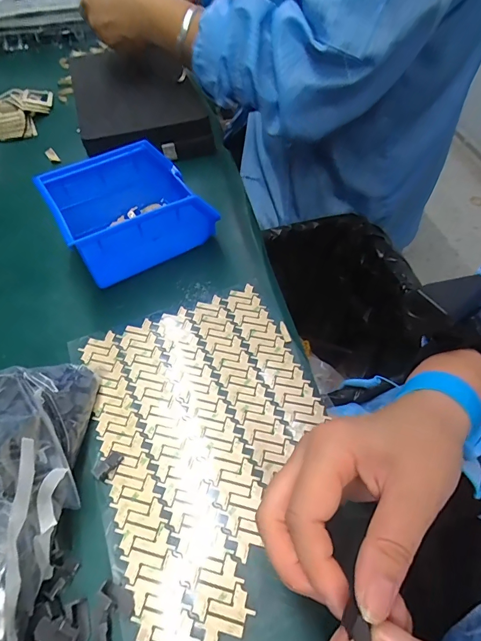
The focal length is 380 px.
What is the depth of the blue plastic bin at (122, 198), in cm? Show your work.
Endpoints: (62, 237), (183, 181)
Real size ≈ 13.2 cm
Size in the image = √((183 − 62)² + (237 − 181)²) = 133 px
Distance = focal length × real size / size in the image = 380 × 13.2 / 133 = 37.7 cm
